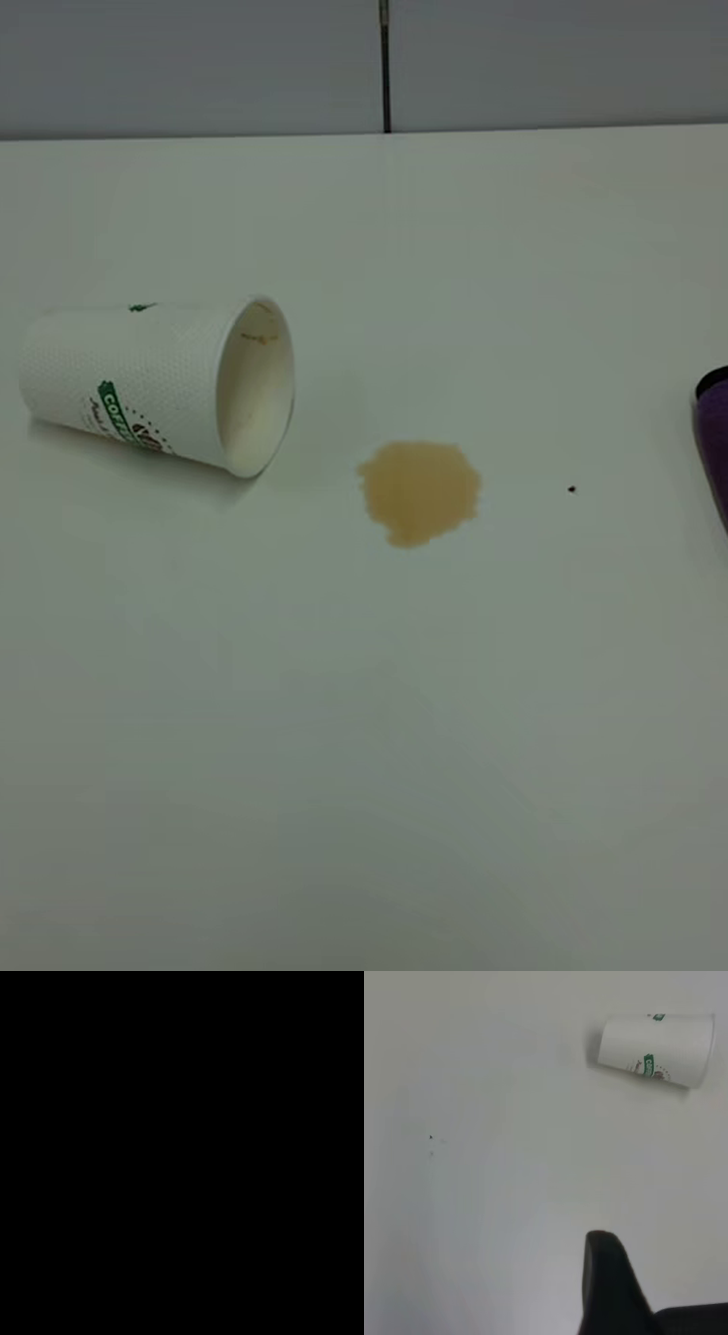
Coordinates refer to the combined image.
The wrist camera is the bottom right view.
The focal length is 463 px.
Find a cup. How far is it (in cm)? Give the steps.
Pixel: (654, 1049)
Opposite edges: (605, 1027), (710, 1053)
Apparent span = √((710 - 605)² + (1053 - 1027)²) = 108 px
Actual span ≈ 12.0 cm
Depth = focal length · actual span / apparent span = 463 · 12.0 / 108 = 51.4 cm
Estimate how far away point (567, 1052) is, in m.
0.595
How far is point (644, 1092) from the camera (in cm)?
57.2
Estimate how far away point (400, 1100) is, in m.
0.562
